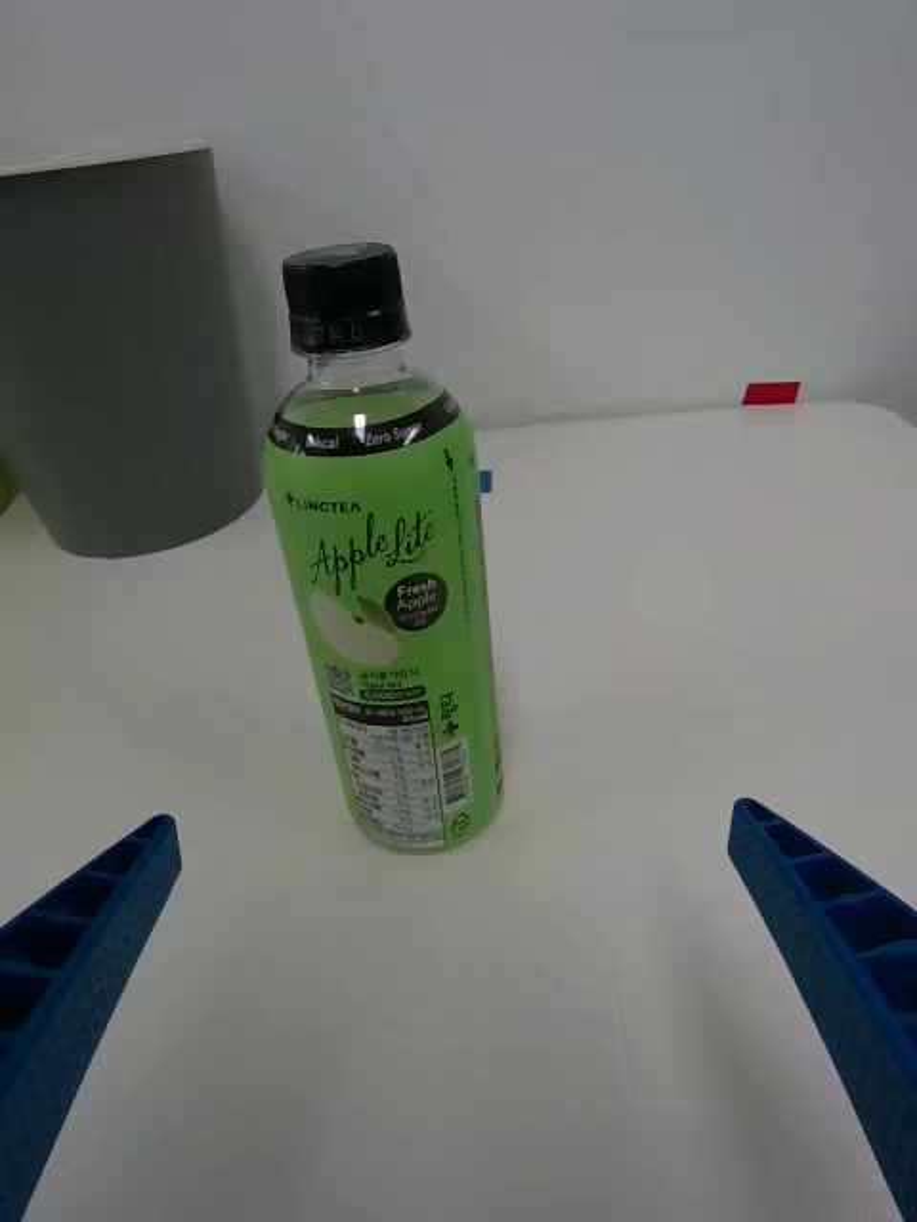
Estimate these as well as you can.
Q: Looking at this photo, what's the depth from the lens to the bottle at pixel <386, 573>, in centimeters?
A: approximately 20.6 centimeters
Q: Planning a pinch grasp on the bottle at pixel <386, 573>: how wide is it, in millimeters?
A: approximately 58 millimeters
